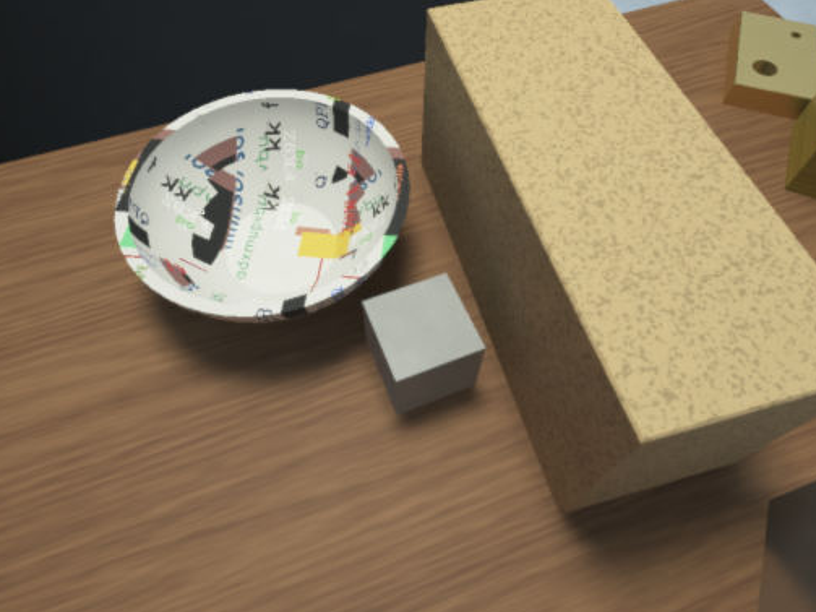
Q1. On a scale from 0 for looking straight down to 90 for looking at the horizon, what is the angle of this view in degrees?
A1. 30°

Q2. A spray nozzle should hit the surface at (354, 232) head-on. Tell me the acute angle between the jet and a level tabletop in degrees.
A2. 45°

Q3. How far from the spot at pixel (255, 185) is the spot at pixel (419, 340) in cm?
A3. 12.1 cm

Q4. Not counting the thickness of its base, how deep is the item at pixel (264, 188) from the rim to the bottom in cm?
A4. 3.9 cm

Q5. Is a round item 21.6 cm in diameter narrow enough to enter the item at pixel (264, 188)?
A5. no

